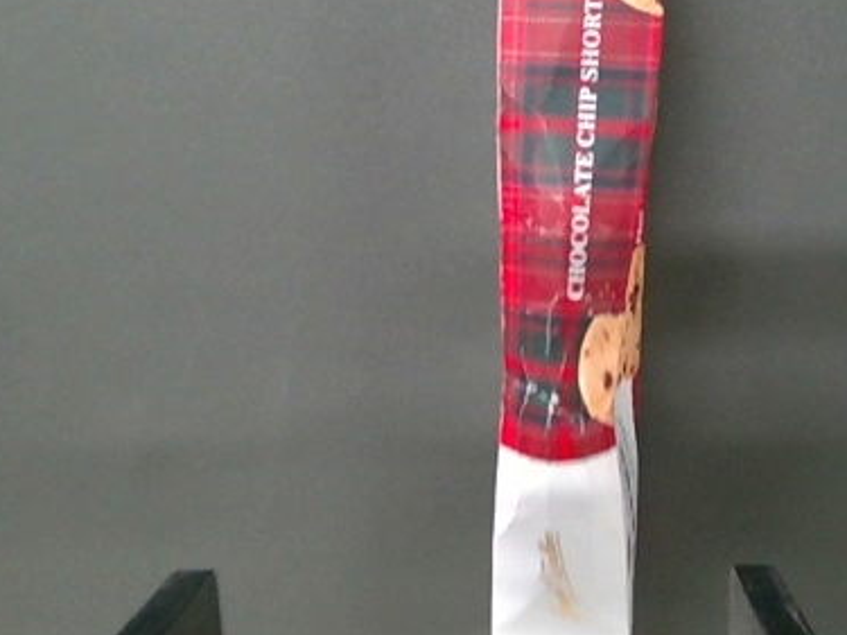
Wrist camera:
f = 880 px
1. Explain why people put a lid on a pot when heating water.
A lid keeps heat and steam in, so the water heats up faster.
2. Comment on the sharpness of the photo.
The photo is slightly soft and grainy, but the large lettering is still readable.
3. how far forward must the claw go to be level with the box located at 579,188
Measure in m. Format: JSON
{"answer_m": 0.065}
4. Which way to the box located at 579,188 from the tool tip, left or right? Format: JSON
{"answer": "right"}
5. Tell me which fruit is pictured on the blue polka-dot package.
The package is red tartan and shows cookies, not fruit.
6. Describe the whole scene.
A long, narrow package with a red tartan pattern, white lettering and pictures of cookies lies on a plain grey surface. Its lower end is white with a light brown mark. Two dark gripper tips show at the bottom edge of the photo.
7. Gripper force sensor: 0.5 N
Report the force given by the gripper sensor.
The gripper force sensor reads 0.5 N.
